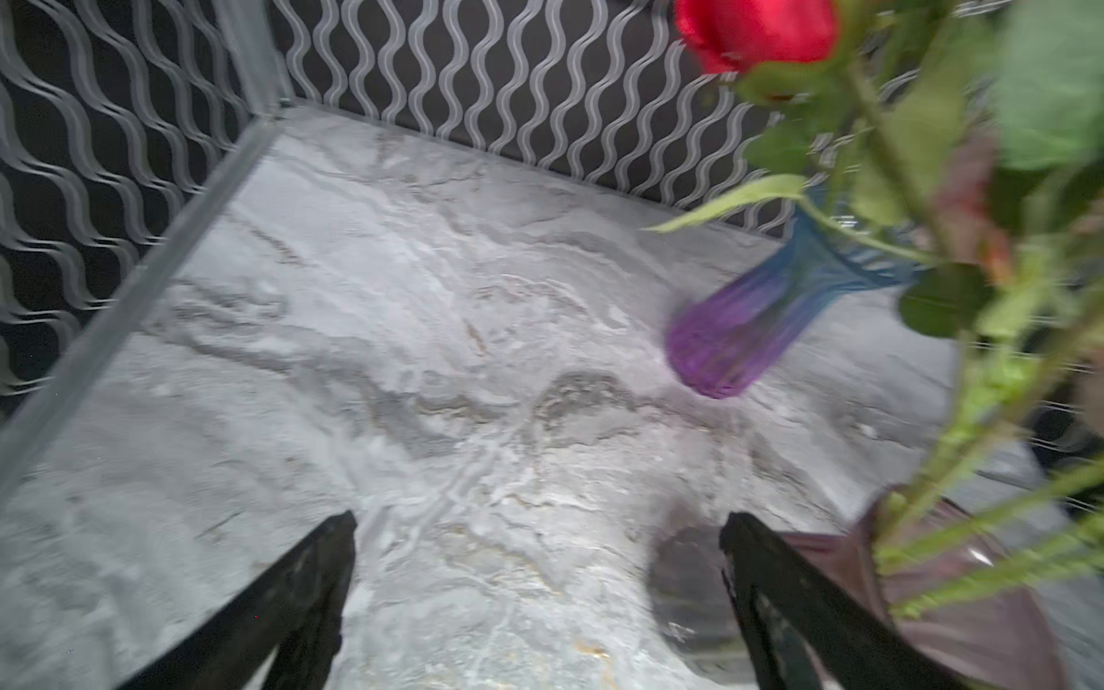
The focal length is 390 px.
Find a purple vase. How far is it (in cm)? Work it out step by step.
Location: (730, 336)
Edge pixels: (671, 366), (854, 243)
Apparent size = √((854 - 671)² + (366 - 243)²) = 220 px
Physical size ≈ 22.1 cm
Depth = focal length · physical size / apparent size = 390 · 22.1 / 220 = 39.2 cm
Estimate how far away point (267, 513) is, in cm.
30.1
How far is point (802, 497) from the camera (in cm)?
42.4
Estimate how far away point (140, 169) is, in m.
0.392
